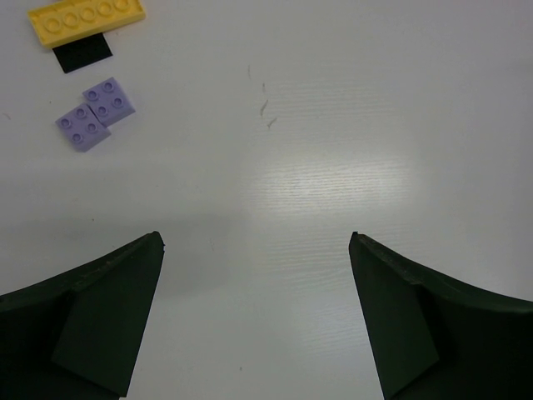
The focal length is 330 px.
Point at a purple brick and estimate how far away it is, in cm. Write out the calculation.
Location: (108, 102)
Opposite edges: (92, 111), (124, 93)
Span in pixels = √((124 − 92)² + (111 − 93)²) = 37 px
Physical span ≈ 3.2 cm
Depth = focal length × physical span / span in pixels = 330 × 3.2 / 37 = 28.5 cm
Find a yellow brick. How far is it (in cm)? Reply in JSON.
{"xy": [62, 22], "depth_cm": 29.5}
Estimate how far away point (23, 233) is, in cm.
30.5
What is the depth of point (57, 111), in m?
0.31
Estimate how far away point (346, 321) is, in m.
0.36
